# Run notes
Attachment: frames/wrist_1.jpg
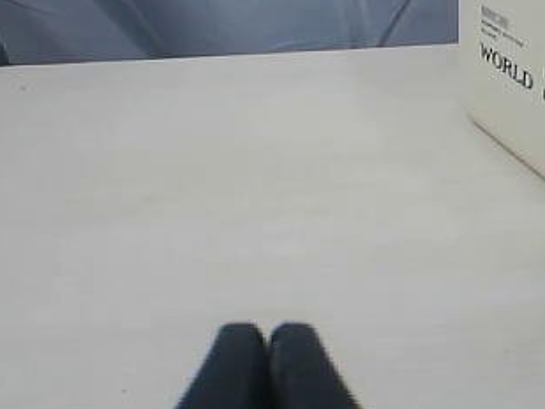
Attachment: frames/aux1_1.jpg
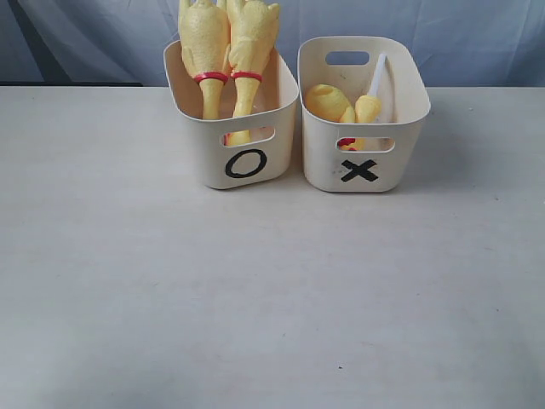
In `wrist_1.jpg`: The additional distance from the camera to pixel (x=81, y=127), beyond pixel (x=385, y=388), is 227 mm.
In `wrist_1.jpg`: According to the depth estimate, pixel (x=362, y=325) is 417 mm from the camera.
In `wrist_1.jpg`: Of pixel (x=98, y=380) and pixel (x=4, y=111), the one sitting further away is pixel (x=4, y=111).
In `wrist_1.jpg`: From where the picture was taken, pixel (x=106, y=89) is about 665 mm away.
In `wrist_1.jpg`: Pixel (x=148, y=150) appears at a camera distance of 577 mm.
